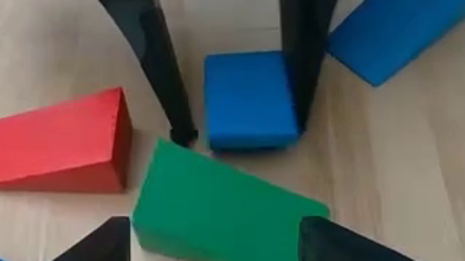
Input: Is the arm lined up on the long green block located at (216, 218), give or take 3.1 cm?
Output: Yes.
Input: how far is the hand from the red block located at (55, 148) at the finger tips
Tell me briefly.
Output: I estimate 7.5 cm.
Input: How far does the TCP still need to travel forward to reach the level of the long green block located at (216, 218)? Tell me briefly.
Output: The long green block located at (216, 218): 3.7 cm.
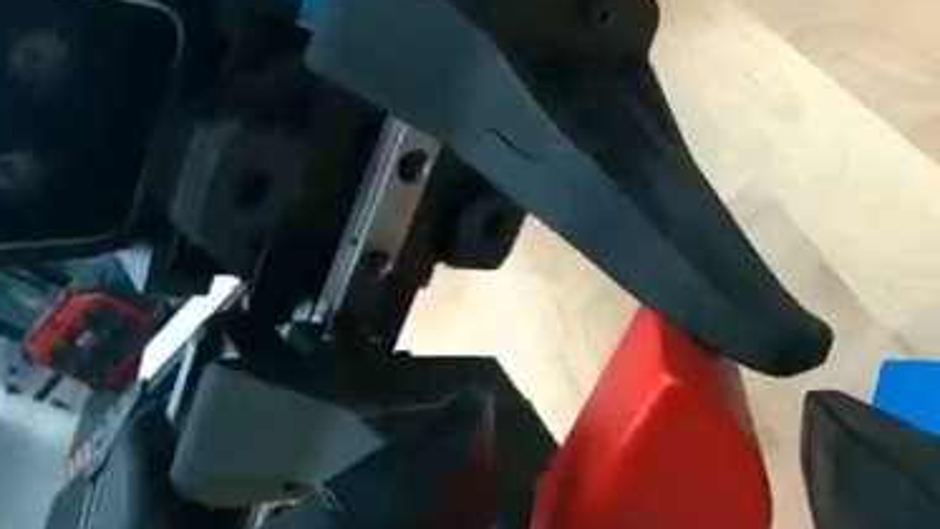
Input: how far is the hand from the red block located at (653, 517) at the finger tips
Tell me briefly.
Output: I estimate 2.3 cm.
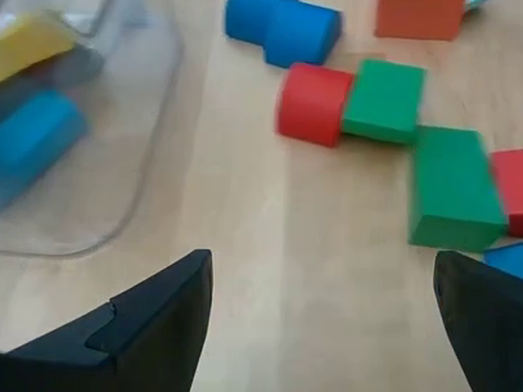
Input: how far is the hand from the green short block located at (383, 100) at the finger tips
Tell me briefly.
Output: I estimate 9.8 cm.
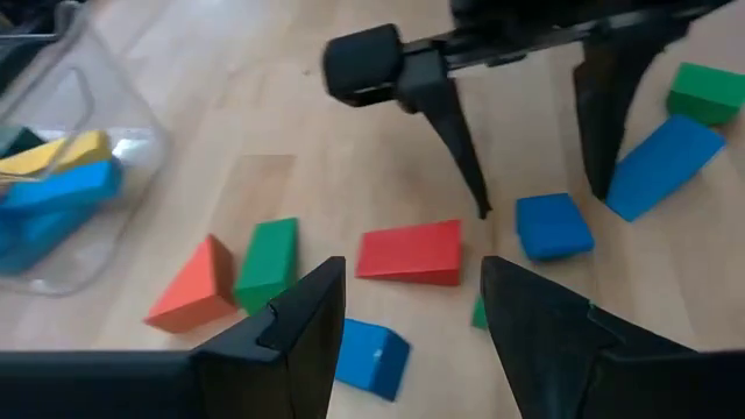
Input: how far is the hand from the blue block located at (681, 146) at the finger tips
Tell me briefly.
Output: I estimate 20.2 cm.
